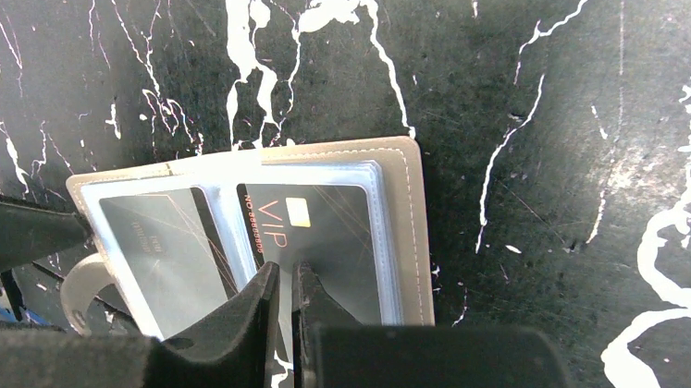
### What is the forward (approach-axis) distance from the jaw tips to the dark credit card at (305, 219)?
roughly 1 cm

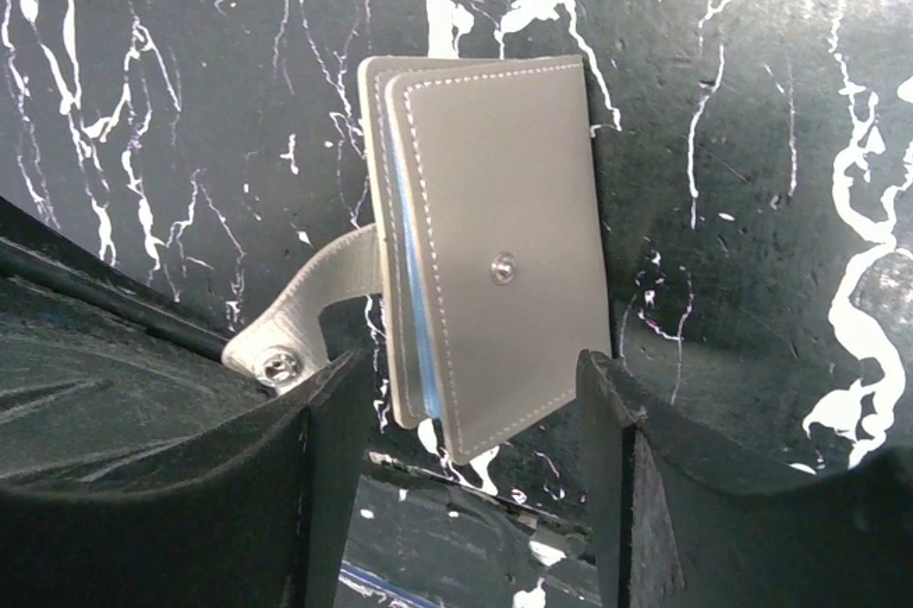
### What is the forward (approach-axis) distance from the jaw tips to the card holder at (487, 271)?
roughly 3 cm

